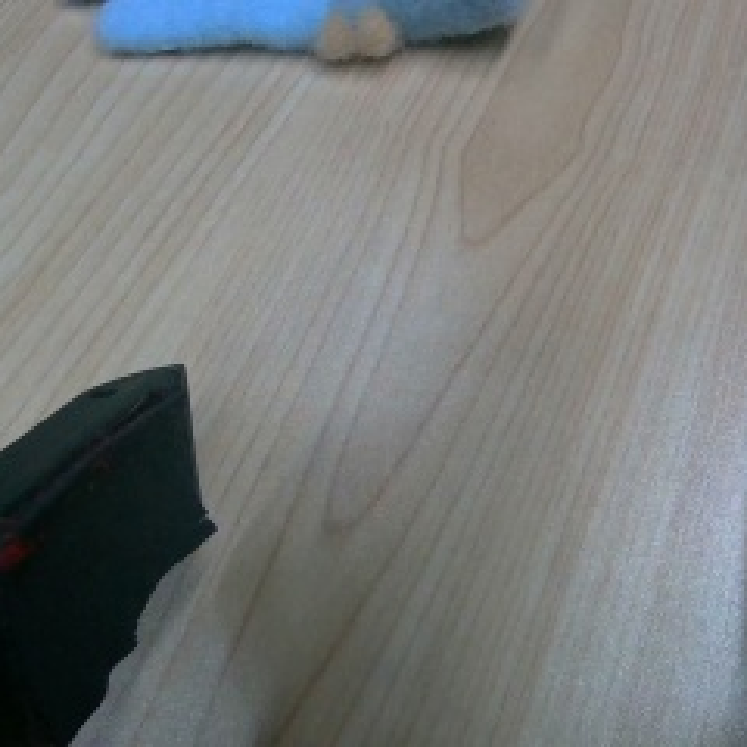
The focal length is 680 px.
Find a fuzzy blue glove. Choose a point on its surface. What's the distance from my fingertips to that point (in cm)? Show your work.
Where the fingertips would meet: at (512, 418), depth ≈ 11.4 cm
Fuzzy blue glove: at (365, 32), depth ≈ 15.2 cm
Ahead = object depth - fingertip depth = 15.2 - 11.4 = 3.8 cm
Right of the fingertips ≈ -3.0 cm
Down from the fingertips ≈ -8.5 cm
Straight-line distance = √(ahead² + right² + down²) = √(3.8² + (-3.0)² + (-8.5)²) = 9.8 cm
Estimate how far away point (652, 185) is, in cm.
13.3
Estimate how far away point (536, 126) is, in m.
0.143
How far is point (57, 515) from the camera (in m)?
0.061
